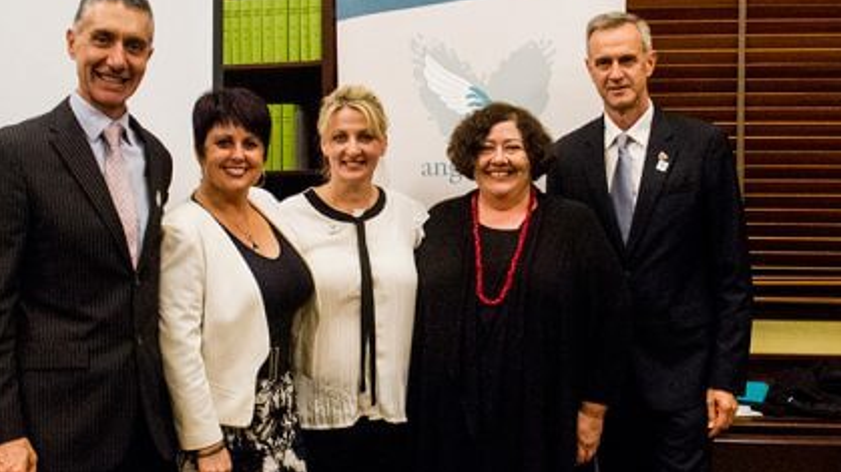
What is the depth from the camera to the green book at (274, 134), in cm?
403.1
